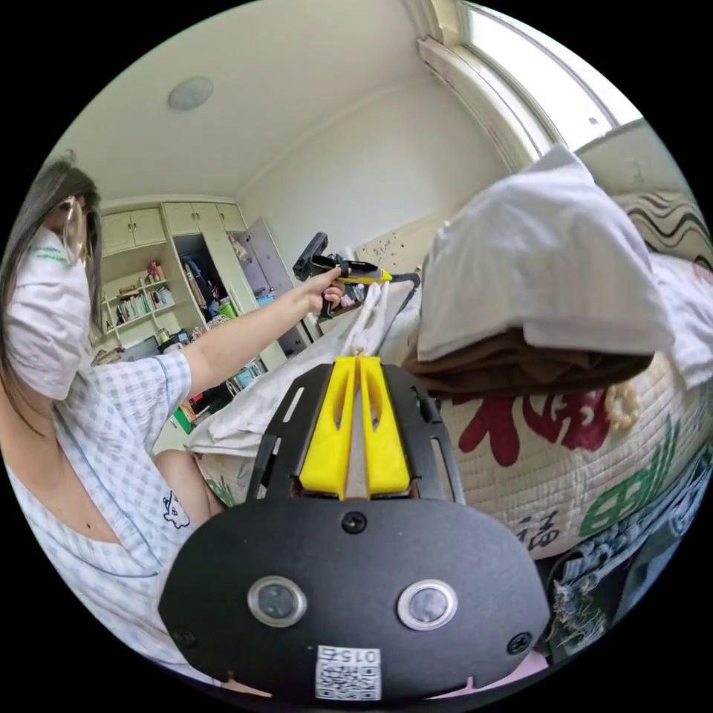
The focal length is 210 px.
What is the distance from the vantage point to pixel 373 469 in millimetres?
63

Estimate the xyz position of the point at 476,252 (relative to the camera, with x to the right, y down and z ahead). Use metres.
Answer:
(0.100, -0.092, 0.146)

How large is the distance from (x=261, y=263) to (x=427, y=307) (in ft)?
10.687

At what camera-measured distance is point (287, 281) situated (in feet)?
9.001

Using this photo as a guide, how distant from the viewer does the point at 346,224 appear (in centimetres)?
217.4

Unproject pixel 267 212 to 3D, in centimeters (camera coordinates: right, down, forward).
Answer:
(-131.5, -214.3, 242.8)

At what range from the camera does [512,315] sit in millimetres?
119

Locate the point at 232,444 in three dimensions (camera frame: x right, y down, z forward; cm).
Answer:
(-22.1, 14.7, 31.4)

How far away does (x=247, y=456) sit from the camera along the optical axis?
10.64 inches

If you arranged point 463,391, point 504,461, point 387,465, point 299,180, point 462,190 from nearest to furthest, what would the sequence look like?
point 387,465 < point 504,461 < point 463,391 < point 462,190 < point 299,180

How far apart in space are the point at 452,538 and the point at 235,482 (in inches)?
16.16

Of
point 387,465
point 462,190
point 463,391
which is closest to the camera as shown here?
point 387,465

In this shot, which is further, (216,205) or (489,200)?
(216,205)

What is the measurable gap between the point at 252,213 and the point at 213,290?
141.0cm

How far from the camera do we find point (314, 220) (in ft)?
7.473

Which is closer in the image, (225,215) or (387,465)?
(387,465)

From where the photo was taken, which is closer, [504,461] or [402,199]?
[504,461]

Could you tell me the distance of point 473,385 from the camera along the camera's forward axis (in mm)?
192

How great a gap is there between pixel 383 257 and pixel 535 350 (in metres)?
2.318

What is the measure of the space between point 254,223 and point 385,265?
2.154 meters

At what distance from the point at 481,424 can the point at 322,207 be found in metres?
2.850

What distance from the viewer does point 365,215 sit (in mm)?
2059

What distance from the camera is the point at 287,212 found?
7.662 ft
